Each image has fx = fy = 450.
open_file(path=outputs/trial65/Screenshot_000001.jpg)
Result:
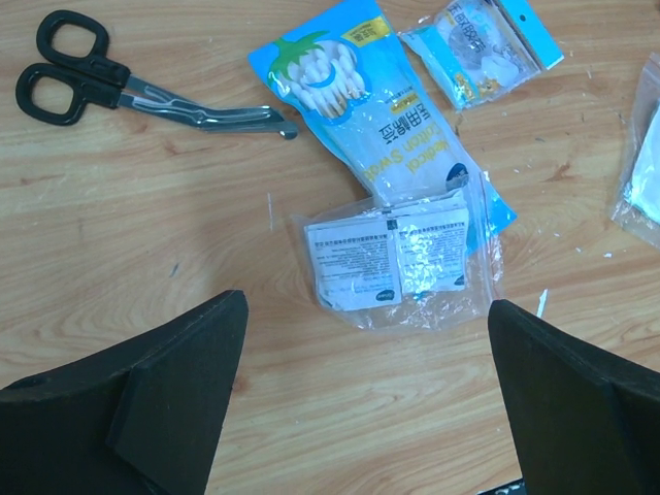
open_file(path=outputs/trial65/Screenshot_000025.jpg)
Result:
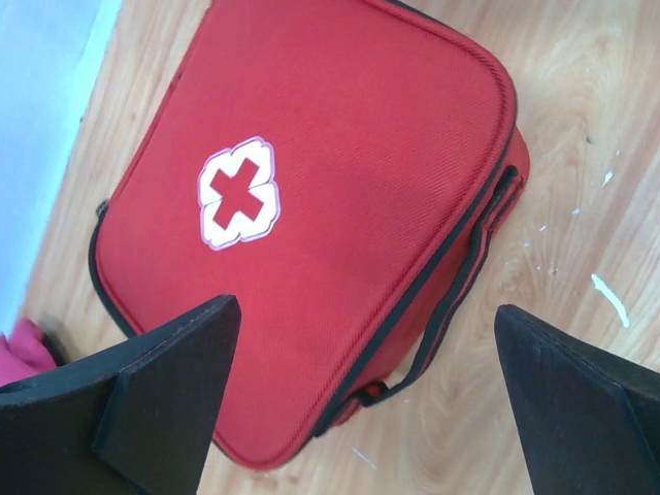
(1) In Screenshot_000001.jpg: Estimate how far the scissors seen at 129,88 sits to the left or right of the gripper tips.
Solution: 0.14 meters left
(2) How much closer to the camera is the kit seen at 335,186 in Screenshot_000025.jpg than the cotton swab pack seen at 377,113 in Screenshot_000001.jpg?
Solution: 0.04 meters
